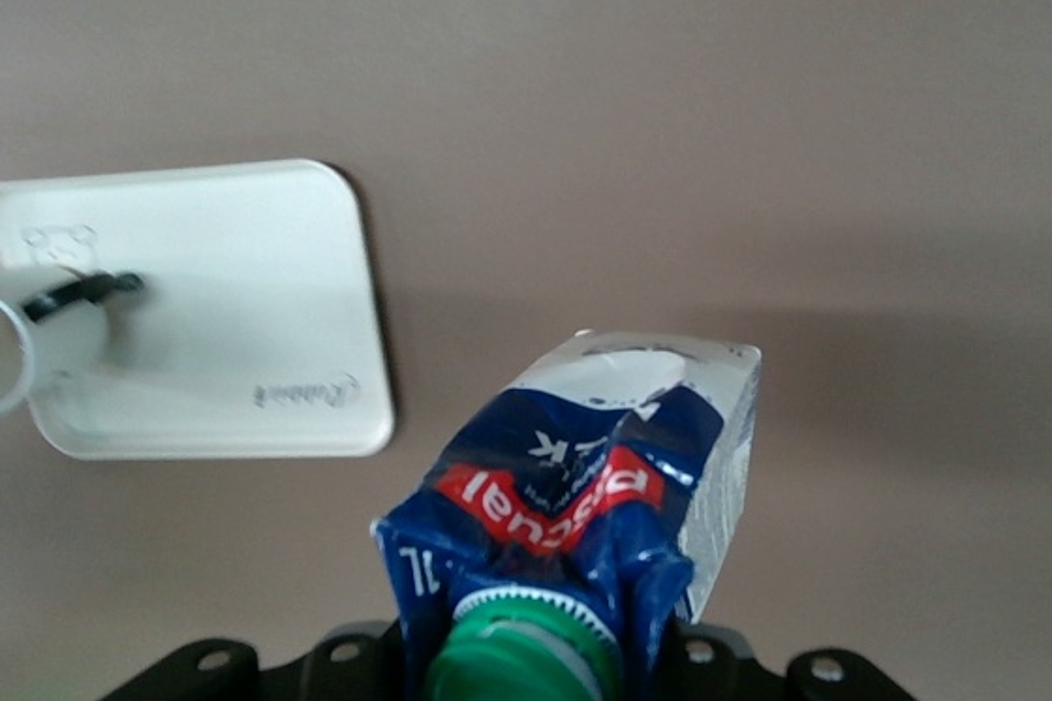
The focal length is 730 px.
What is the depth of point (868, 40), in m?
0.430
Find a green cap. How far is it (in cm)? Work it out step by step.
Pixel: (519, 694)
Edges: (423, 687), (617, 687)
Size in the image = 617 - 423 = 194 px
True size ≈ 3.0 cm
Depth = focal length × true size / size in the image = 730 × 3.0 / 194 = 11.3 cm
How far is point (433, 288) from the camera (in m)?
0.513
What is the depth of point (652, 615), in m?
0.117
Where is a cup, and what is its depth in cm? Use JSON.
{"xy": [51, 316], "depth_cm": 48.8}
